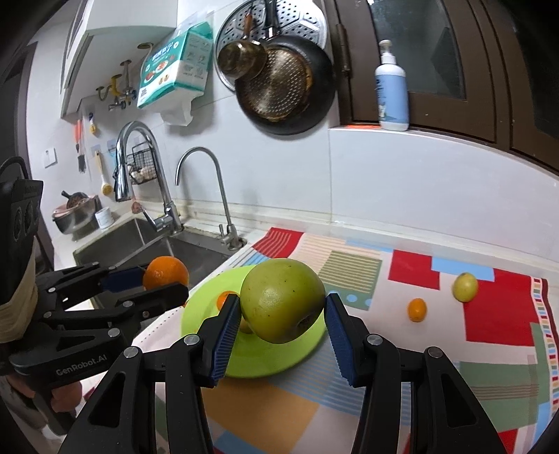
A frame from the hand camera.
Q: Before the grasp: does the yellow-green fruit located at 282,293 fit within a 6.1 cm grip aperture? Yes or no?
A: Yes.
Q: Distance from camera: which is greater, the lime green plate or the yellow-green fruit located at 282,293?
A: lime green plate
